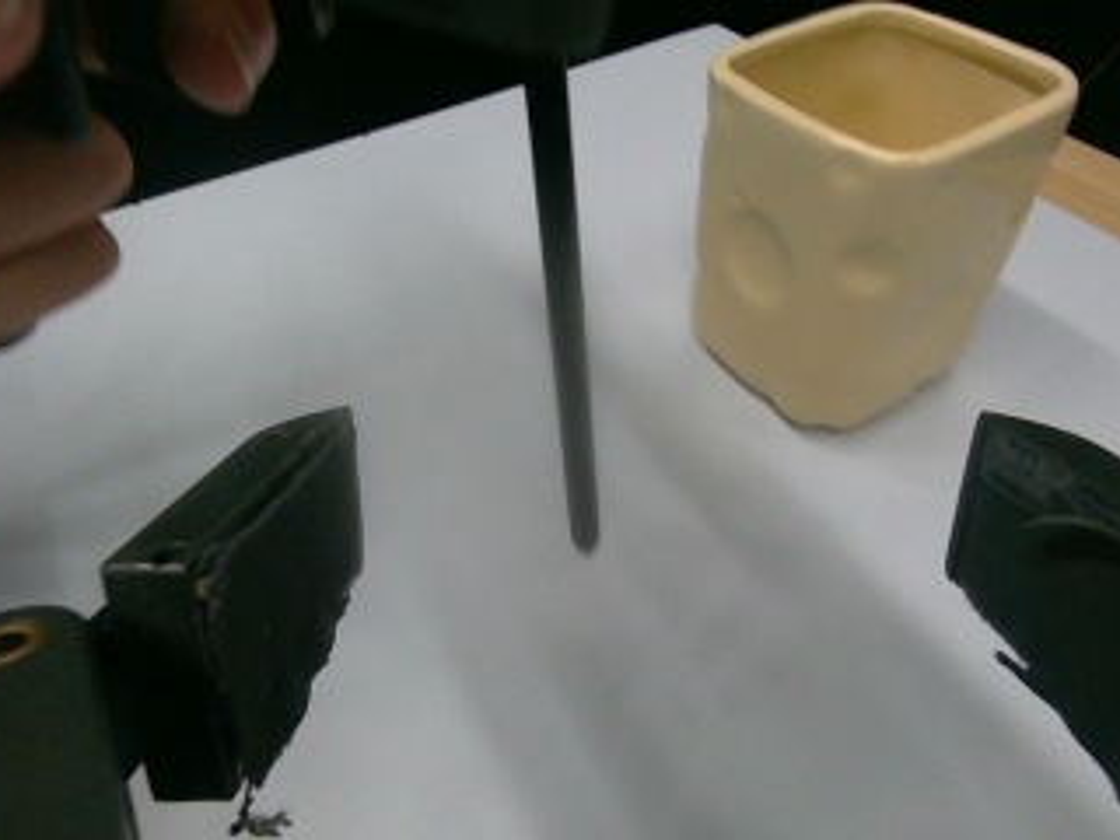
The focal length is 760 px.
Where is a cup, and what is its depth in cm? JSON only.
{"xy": [887, 113], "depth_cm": 26.5}
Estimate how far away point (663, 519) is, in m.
0.252
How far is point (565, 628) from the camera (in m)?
0.229
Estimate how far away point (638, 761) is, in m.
0.203
